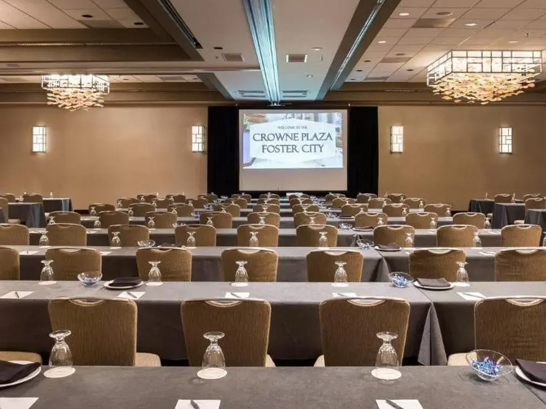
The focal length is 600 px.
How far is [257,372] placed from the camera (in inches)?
94.4

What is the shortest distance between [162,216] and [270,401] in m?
6.81

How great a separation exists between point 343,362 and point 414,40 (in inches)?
354

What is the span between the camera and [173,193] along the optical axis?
1924cm

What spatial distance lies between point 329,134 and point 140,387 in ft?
54.1

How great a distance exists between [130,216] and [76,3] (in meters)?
3.47

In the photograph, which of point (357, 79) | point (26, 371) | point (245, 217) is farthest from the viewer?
point (357, 79)

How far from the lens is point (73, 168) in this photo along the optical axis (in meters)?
19.1

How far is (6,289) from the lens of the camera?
4.12 m

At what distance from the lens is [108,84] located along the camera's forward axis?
1504 centimetres

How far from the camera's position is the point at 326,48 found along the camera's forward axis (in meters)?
10.7

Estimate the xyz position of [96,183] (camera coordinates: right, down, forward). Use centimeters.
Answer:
(-555, -70, 1916)

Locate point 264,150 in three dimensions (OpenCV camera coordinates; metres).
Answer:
(-0.26, -1.66, 18.33)

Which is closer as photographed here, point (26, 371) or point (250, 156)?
point (26, 371)

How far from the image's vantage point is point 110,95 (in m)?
18.0

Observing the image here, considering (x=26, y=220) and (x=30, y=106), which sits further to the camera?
(x=30, y=106)

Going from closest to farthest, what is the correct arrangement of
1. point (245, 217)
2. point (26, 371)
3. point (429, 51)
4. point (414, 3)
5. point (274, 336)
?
point (26, 371) → point (274, 336) → point (414, 3) → point (245, 217) → point (429, 51)

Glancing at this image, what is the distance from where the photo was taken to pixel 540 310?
10.5ft

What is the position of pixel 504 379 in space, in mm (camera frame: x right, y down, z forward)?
(870, 654, 2292)

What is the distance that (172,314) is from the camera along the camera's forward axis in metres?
3.78

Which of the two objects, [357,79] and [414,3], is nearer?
[414,3]

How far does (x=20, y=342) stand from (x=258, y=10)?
18.7 ft

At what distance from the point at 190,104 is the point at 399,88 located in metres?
6.37
